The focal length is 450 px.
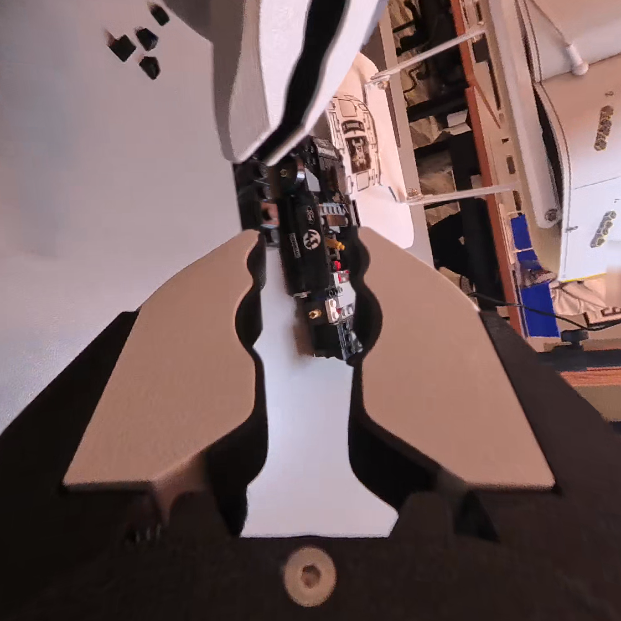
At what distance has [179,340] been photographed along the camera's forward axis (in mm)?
88

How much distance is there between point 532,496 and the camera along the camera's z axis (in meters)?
0.064

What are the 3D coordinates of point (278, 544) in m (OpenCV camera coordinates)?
(-0.004, 0.027, 0.055)

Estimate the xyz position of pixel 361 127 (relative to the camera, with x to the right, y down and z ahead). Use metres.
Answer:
(0.049, -0.178, 0.410)

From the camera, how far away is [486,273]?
172.1 cm

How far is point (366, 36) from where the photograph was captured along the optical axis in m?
0.156

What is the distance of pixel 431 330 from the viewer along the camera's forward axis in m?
0.090

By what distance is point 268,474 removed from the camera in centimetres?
25.9

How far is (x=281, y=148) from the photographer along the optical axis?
158 mm

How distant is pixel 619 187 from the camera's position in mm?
346

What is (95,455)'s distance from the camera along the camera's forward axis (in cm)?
6.9

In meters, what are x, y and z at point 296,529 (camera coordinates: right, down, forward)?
(-0.008, 0.125, 0.276)

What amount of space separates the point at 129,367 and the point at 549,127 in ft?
1.276
